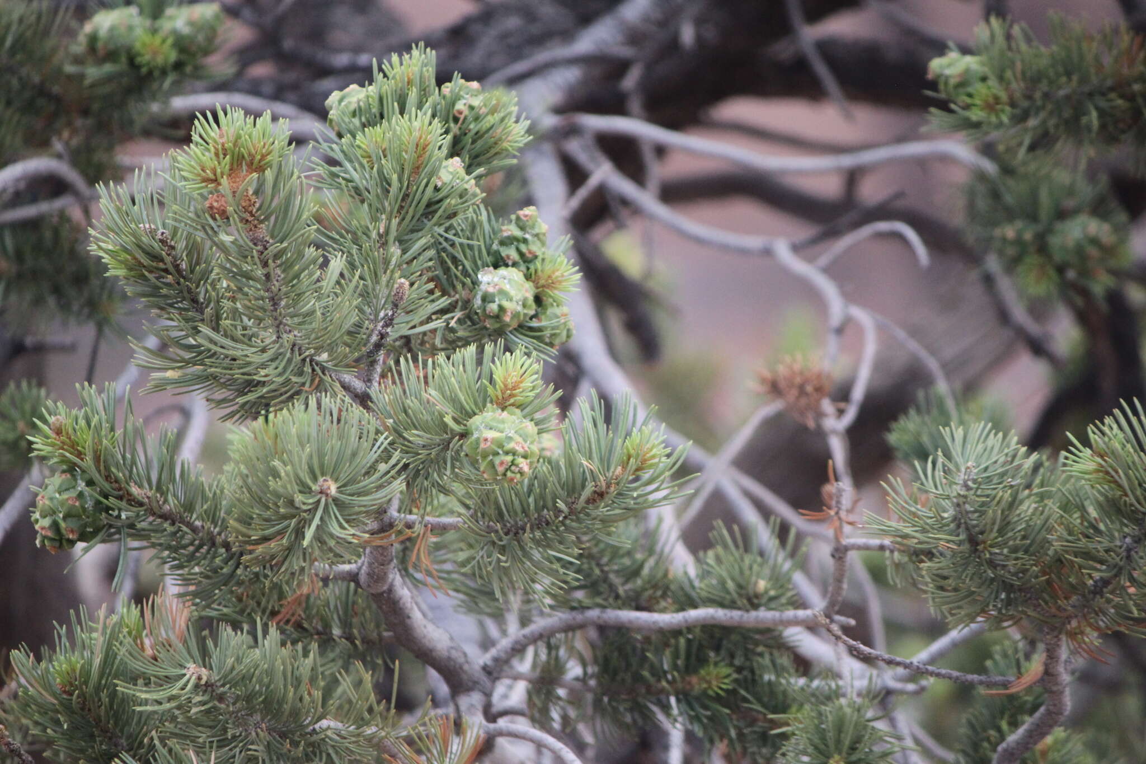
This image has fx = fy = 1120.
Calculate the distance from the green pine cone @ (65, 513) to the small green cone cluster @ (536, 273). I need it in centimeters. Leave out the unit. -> 26.6
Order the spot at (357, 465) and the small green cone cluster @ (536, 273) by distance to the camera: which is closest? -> spot at (357, 465)
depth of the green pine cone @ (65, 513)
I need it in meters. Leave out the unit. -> 0.547
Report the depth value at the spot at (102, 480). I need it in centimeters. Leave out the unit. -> 54.9
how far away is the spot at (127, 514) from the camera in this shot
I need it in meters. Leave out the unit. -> 0.558
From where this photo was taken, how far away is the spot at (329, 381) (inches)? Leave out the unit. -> 22.4
